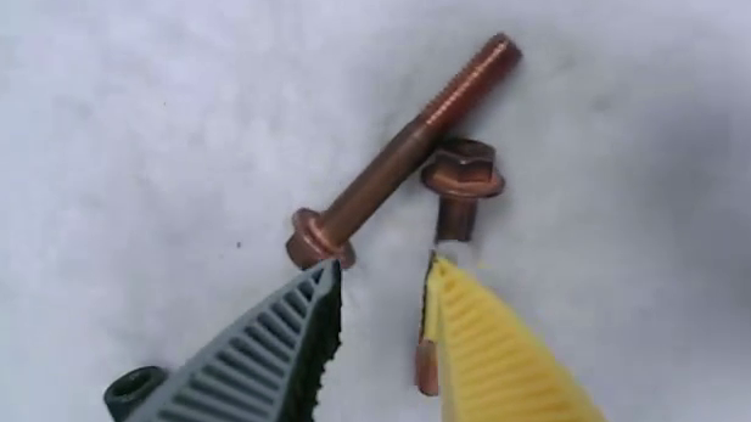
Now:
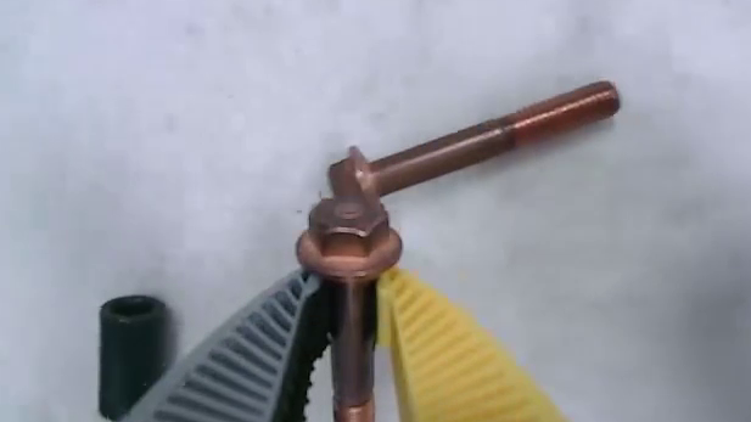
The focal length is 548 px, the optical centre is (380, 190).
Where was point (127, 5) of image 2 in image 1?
[7, 88]
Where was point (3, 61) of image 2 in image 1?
out of view
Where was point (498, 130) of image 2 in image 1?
moved
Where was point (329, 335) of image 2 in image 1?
on the gripper
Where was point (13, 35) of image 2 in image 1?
out of view
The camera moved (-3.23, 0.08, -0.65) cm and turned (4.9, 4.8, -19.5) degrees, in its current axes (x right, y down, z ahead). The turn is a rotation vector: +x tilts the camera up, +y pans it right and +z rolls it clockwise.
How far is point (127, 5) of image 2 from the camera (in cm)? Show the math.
Same point in image 1: (7, 88)
Lens distortion: small
Without the rotation = (7, 88) rotated by (-4.9, -4.8, 19.5) degrees = (-3, 0)
Disparity in x = -3 − 127 = -130 px
Pixels from centre = -3 − 380 = -383 px
Depth = (focal length × move right − pixels from centre × move ahead) ÷ disparity = (548 × (-3.23) − (-383) × (-0.65)) ÷ (-130) = (-1770.04 − 248.95) ÷ (-130) = -2018.99 ÷ (-130) = 15.5 cm
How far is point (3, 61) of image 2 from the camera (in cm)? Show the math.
Same point in image 1: out of view, so can't triangulate
Depth by eye ≈ 16.3 cm
